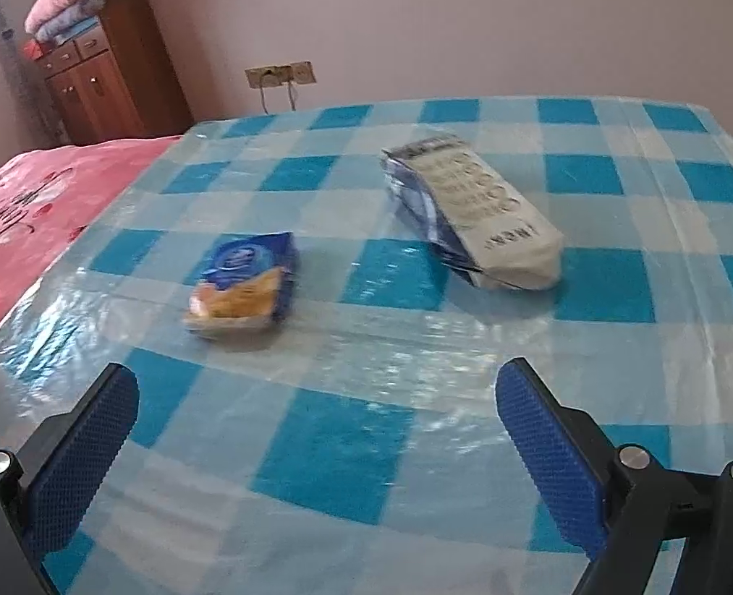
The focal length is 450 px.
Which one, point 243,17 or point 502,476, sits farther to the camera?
point 243,17

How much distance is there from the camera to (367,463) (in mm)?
176

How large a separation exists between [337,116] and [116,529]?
16.41 inches

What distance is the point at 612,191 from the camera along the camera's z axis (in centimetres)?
26.8

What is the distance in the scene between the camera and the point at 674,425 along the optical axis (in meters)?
0.153

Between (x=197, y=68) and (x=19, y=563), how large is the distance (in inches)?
86.60

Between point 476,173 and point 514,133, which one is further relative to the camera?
point 514,133

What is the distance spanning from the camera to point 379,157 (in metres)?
0.356

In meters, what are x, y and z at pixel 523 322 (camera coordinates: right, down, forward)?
(0.078, 0.014, 0.211)

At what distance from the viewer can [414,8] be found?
121.6 centimetres

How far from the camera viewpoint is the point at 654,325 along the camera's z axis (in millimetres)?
189

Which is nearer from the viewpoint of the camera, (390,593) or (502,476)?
(390,593)

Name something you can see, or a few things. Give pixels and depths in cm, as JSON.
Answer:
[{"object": "tabletop", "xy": [680, 400], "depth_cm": 15.9}]

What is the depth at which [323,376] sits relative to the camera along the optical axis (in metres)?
0.212

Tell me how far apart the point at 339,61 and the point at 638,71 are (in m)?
1.063

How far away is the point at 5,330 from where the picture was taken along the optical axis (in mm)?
273

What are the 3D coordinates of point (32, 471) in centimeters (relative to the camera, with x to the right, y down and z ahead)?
(-6.1, 3.6, 6.2)

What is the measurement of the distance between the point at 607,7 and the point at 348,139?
1.135 m
